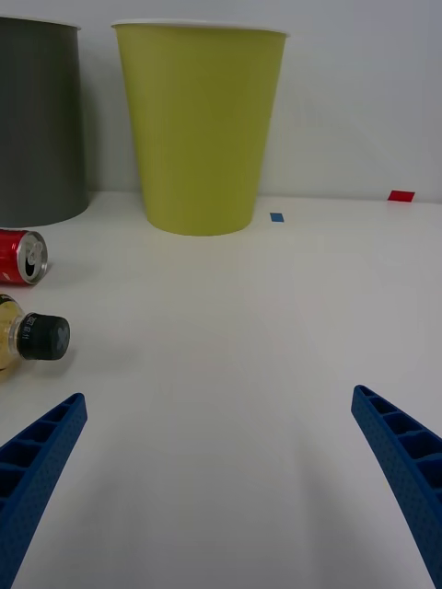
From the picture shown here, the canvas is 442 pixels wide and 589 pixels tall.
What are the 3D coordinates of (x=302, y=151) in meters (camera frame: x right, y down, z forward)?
(0.140, -0.244, 0.609)

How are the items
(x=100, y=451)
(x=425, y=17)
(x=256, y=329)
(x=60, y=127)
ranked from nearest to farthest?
(x=100, y=451) < (x=256, y=329) < (x=60, y=127) < (x=425, y=17)

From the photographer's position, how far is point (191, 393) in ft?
0.83

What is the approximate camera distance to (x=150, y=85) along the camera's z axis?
382mm

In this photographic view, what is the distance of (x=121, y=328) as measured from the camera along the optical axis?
31.1 cm

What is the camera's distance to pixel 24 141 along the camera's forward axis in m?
0.43

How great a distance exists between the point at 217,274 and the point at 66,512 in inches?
10.34

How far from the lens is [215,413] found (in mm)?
239

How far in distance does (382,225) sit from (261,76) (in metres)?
0.29

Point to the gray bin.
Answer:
(38,121)

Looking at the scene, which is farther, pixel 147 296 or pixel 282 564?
pixel 147 296

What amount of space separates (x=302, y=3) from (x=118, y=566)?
2.130 ft

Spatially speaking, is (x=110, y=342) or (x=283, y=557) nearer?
(x=283, y=557)

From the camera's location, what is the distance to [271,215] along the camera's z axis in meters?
0.56

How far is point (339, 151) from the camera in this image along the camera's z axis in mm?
610

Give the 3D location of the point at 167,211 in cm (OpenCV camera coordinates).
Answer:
(-6.8, -10.9, 46.9)

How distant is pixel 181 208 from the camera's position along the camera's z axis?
1.504 ft

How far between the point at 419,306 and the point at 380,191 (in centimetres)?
36.7
